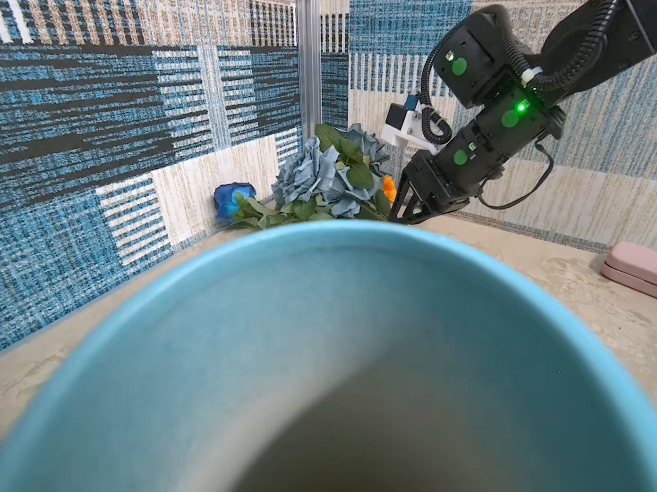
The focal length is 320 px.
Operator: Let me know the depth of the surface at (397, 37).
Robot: Maybe 0.534 metres.
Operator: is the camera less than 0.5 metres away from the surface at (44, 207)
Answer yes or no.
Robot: Yes
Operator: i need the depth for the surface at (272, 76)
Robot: That's 0.582 metres.
